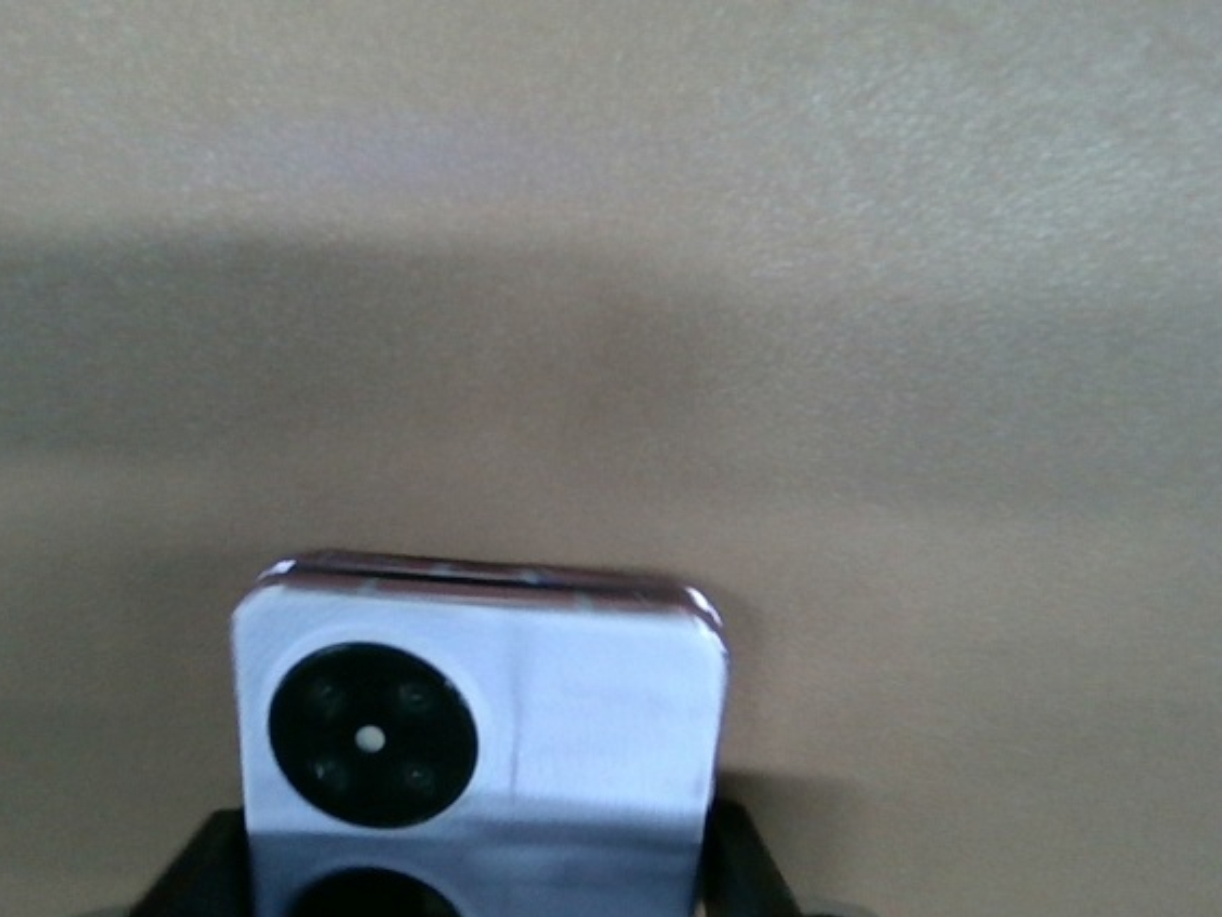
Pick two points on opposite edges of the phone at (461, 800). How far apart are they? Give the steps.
True size ≈ 6.9 cm
Endpoints: (245, 784), (703, 818)
Apparent size = √((703 − 245)² + (818 − 784)²) = 459 px
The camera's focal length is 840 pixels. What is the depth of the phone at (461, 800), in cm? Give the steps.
Distance = focal length × true size / apparent size = 840 × 6.9 / 459 = 12.6 cm
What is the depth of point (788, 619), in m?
0.128
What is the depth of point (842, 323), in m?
0.115
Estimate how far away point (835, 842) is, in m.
0.139
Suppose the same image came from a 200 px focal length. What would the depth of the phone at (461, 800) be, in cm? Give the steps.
Distance = focal length × true size / apparent size = 200 × 6.9 / 459 = 3.0 cm
